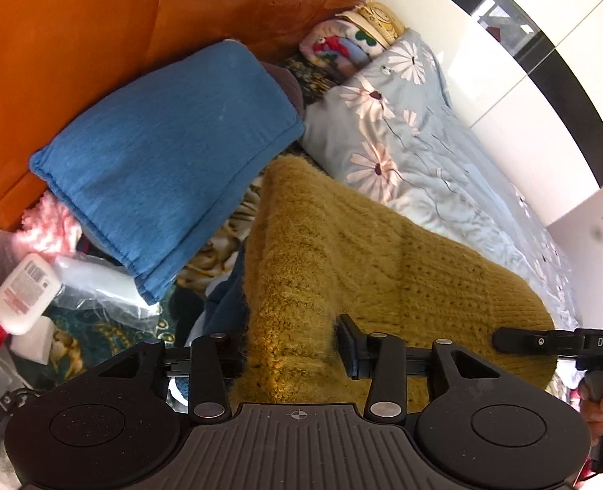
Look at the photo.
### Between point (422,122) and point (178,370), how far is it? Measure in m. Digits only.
0.95

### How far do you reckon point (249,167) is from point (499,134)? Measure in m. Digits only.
1.77

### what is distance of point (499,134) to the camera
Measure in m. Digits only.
1.44

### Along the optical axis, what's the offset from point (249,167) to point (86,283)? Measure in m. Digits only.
-0.09

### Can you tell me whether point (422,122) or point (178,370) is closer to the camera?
point (178,370)

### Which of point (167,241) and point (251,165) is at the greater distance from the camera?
point (251,165)

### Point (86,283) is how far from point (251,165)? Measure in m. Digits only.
0.25

